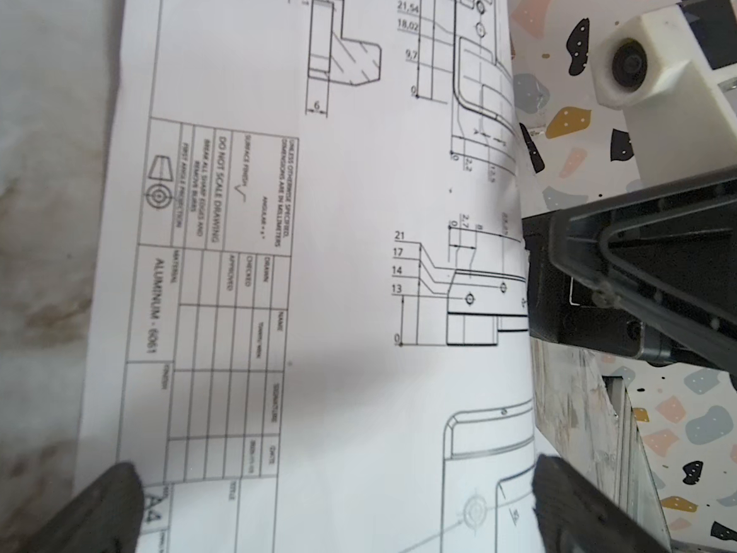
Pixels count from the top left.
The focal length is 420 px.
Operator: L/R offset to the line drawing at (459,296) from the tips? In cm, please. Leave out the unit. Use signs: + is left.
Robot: -4.4
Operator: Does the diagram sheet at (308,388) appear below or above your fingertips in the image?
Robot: above
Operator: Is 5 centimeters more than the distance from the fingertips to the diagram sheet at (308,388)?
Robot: yes
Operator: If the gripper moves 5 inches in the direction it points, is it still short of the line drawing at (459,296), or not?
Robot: no
